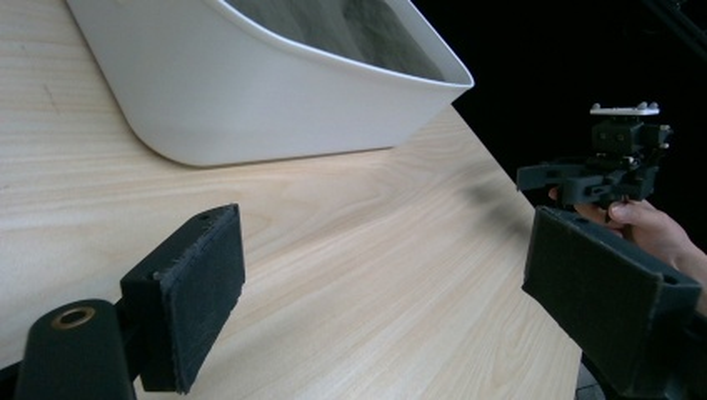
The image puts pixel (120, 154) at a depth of 7.2 inches.
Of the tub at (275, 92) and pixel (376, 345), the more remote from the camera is pixel (376, 345).
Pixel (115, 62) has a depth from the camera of 7.1 inches.
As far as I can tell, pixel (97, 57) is 7.6 inches from the camera.
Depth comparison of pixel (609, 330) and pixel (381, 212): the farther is pixel (381, 212).
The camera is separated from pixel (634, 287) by 2.6 inches.
